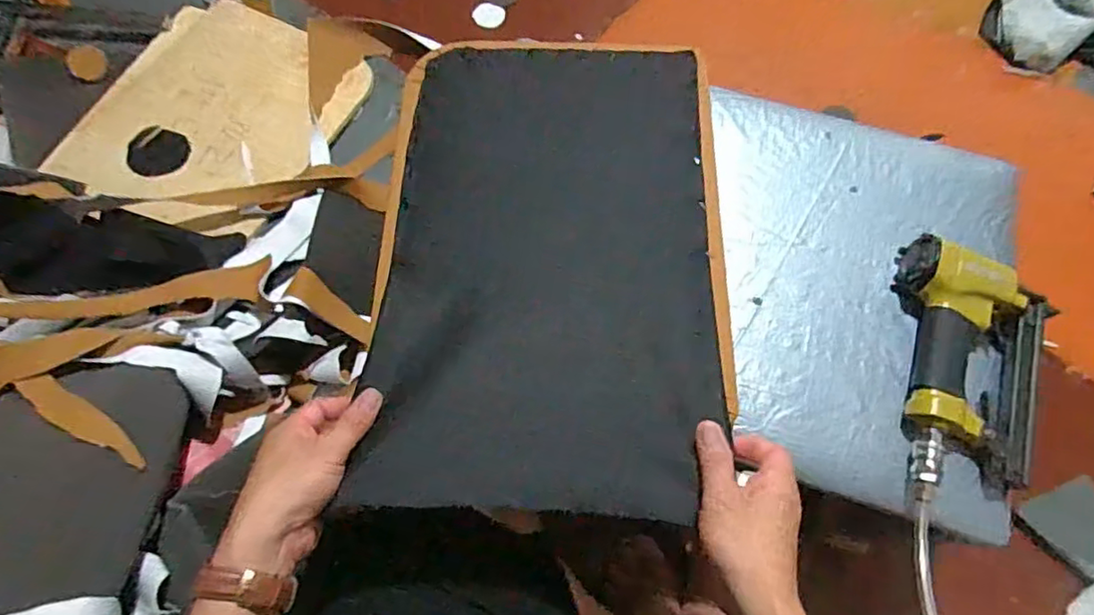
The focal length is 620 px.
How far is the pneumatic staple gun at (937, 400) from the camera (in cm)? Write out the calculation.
Endpoints: (984, 256), (984, 481)
Physical size ≈ 19.1 cm
Size in pixels = 481 − 256 = 225 px
Depth = focal length × physical size / size in pixels = 620 × 19.1 / 225 = 52.6 cm
